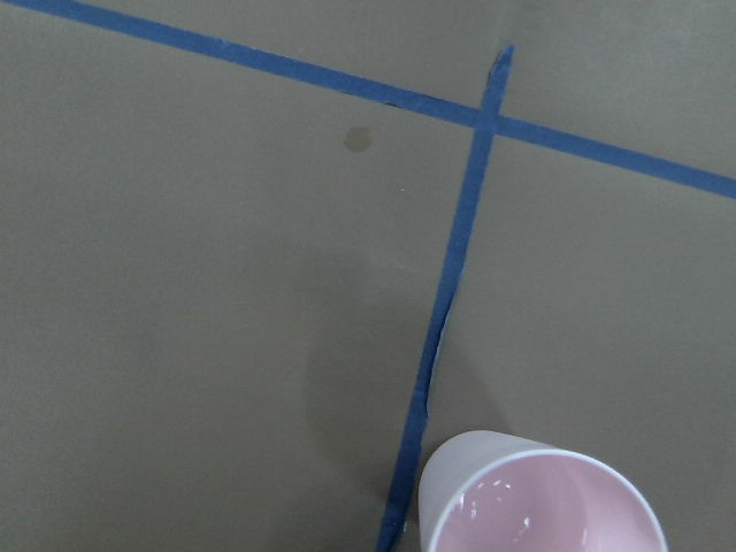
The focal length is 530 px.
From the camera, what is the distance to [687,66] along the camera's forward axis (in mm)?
274

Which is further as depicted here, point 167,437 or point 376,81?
point 376,81

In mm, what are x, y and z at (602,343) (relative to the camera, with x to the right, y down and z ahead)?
(112, 31, 257)

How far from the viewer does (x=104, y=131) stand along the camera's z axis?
255 mm

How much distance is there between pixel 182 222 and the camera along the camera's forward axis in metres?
0.25

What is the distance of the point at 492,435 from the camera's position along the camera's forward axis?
0.759ft

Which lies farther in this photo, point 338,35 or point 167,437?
point 338,35

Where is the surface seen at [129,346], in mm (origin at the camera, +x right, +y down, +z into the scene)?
(-110, 31, 246)

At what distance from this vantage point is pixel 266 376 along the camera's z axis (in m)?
0.25

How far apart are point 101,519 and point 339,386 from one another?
12.1 centimetres

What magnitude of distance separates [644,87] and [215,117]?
215 millimetres

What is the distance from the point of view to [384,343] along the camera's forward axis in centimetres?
25.2

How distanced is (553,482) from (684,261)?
0.13m

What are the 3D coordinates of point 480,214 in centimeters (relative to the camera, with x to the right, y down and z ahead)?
(5.4, -3.1, 26.0)

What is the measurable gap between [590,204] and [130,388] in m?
0.24

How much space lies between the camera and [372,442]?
248 mm

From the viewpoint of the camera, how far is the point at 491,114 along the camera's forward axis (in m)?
0.27

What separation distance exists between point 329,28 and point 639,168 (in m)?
0.17

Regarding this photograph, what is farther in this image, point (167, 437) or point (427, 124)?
point (427, 124)

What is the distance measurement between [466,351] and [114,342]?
16.4 centimetres

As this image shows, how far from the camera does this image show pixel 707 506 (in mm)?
253
